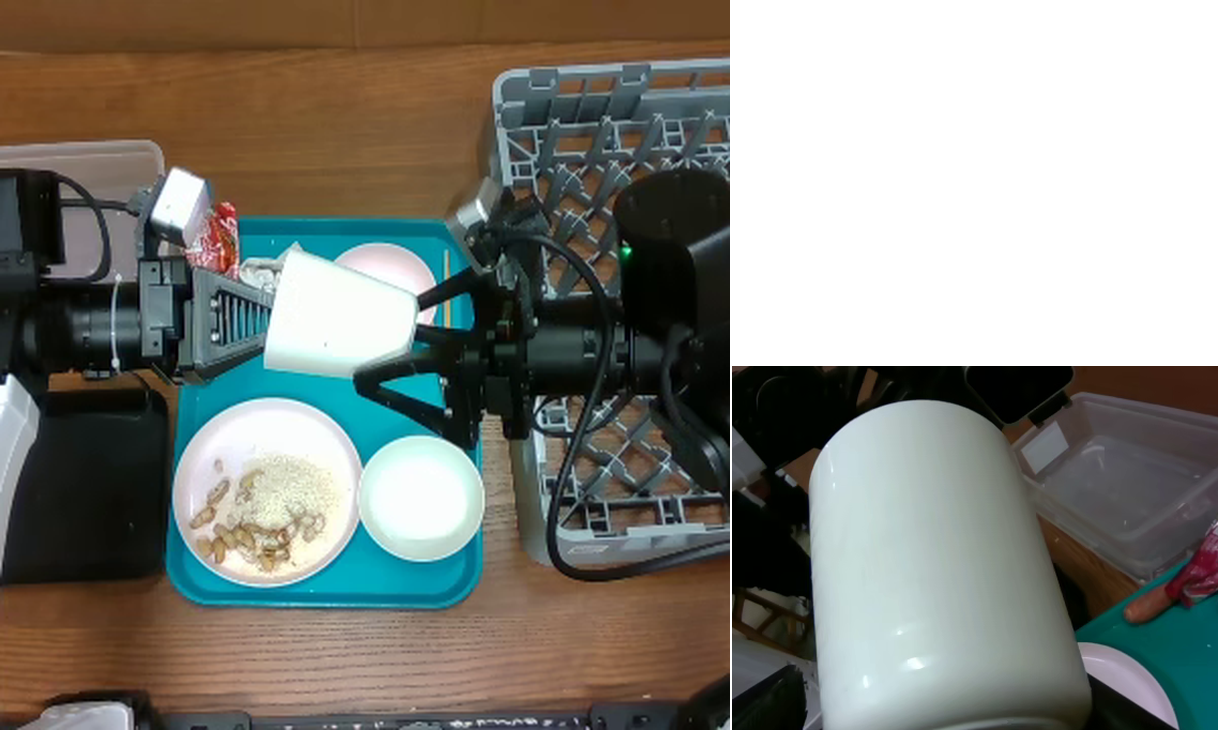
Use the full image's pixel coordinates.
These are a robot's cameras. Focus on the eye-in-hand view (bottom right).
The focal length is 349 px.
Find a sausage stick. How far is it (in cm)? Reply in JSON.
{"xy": [1147, 607], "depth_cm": 39.6}
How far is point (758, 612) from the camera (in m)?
2.583
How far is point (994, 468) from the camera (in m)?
0.090
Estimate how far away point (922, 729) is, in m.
0.062
